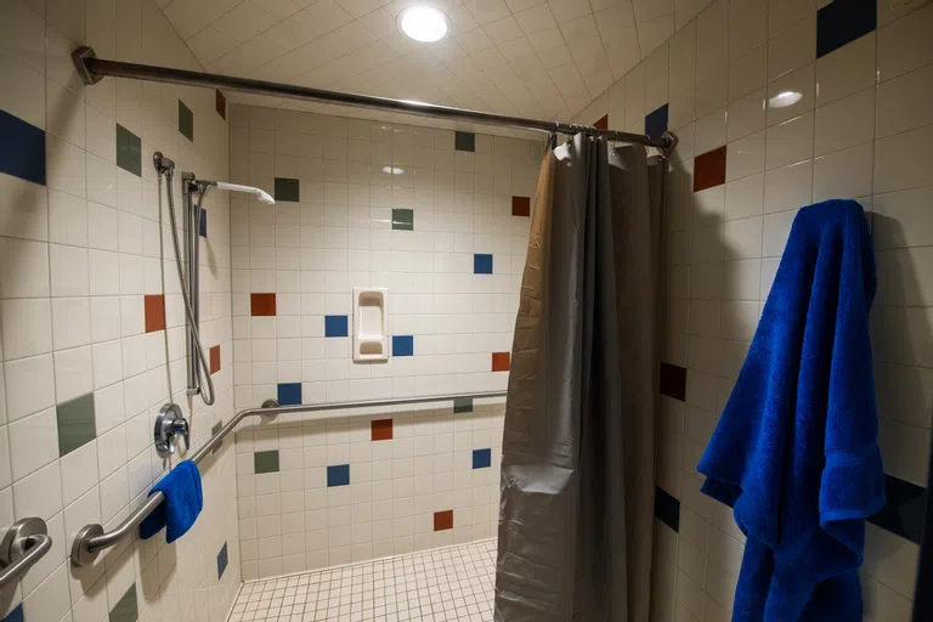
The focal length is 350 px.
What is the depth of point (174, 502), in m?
0.863
